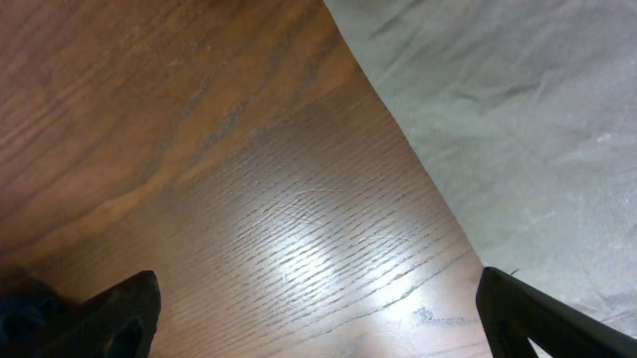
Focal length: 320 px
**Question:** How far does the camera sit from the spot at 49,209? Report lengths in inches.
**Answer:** 9 inches

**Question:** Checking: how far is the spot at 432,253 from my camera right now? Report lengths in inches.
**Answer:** 9 inches

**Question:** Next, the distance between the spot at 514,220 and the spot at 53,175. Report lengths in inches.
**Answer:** 13 inches

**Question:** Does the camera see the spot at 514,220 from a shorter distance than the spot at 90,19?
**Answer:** no

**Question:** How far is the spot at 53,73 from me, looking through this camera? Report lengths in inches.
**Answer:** 8 inches

